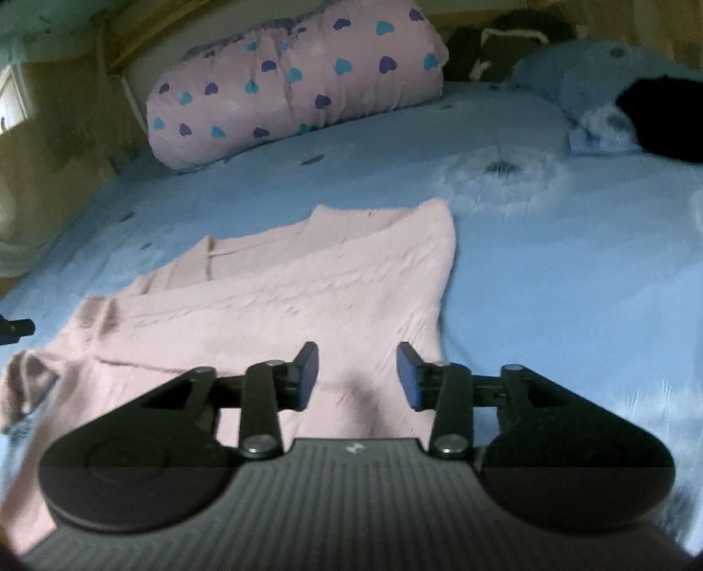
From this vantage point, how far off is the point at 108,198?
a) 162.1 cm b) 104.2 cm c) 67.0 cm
b)
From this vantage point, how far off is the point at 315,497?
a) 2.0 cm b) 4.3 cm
b)
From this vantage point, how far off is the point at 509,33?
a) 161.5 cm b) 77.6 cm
b)
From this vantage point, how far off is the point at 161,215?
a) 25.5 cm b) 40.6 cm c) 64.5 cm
c)
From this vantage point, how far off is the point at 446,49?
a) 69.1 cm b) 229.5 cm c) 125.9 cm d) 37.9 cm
a)
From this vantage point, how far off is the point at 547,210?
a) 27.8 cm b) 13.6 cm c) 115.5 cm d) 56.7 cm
a)
